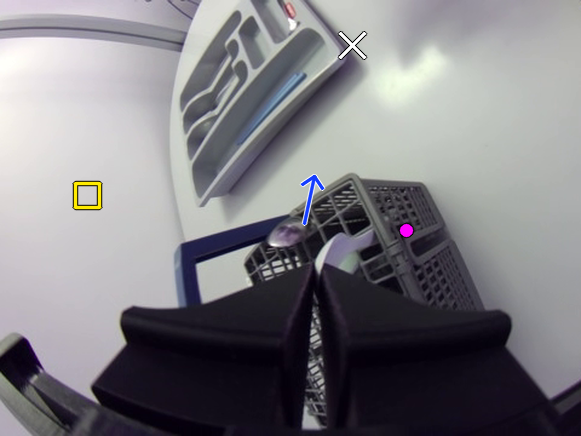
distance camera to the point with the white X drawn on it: 276mm
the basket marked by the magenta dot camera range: 161mm
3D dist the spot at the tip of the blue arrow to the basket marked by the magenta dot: 199mm
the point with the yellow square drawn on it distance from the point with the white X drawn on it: 716mm
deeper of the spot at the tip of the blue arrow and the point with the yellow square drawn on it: the point with the yellow square drawn on it
